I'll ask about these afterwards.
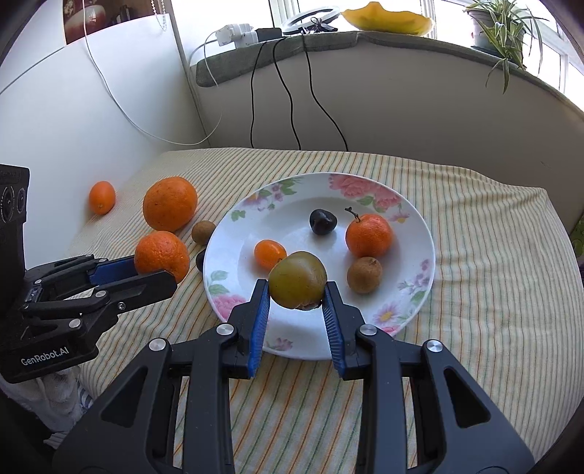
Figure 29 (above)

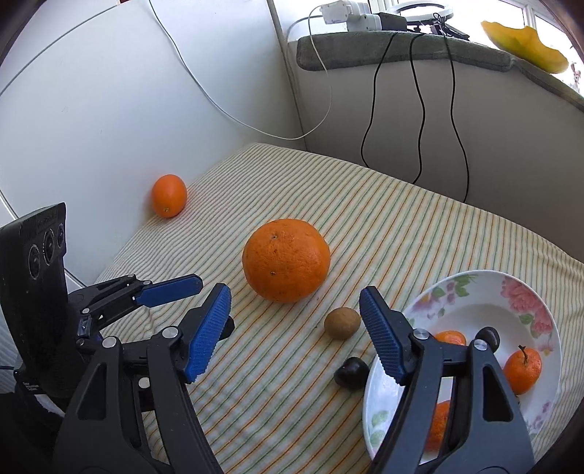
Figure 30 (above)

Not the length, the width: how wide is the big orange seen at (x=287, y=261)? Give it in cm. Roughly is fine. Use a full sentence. The big orange seen at (x=287, y=261) has a width of 7 cm.
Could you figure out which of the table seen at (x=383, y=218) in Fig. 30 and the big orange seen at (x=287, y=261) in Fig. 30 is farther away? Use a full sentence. Depth comparison of the table seen at (x=383, y=218) in Fig. 30 and the big orange seen at (x=287, y=261) in Fig. 30: the farther is the table.
